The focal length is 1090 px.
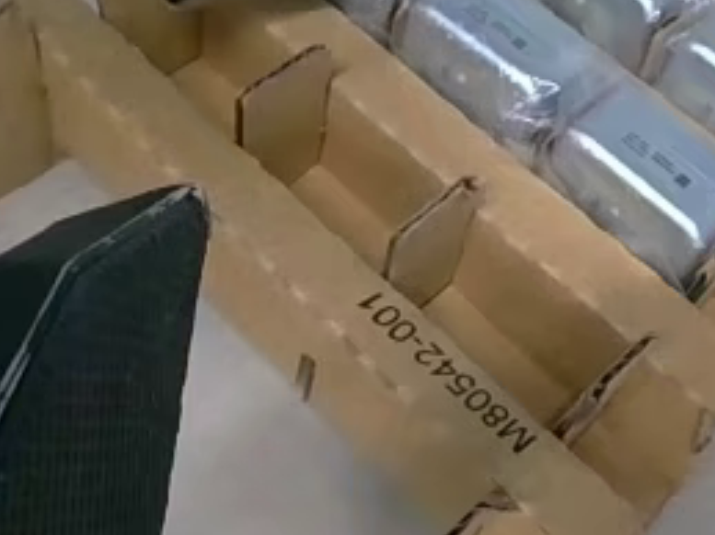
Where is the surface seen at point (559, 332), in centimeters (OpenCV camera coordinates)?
(4.5, 1.4, 24.1)

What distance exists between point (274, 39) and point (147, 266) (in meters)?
0.173

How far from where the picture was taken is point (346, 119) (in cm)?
25.3

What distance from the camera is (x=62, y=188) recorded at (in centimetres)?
26.9

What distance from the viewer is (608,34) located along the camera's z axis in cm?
26.5

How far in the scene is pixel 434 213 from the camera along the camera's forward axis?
0.753 feet

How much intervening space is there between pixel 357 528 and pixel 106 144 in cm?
9.9

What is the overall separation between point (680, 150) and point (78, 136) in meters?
0.137

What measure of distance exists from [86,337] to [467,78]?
18.4 centimetres

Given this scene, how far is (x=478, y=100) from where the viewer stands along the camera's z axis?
24.9cm

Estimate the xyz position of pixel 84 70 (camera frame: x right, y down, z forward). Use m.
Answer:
(-0.058, -0.042, 0.235)

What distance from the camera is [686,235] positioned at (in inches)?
8.90

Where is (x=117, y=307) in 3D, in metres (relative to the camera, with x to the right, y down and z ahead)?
(-0.017, 0.003, 0.083)

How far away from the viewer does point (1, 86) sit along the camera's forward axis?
24.1cm

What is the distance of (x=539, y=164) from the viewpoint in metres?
0.245

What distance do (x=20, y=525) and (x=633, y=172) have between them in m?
0.187

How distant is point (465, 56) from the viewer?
0.247 meters

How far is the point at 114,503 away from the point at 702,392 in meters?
0.157
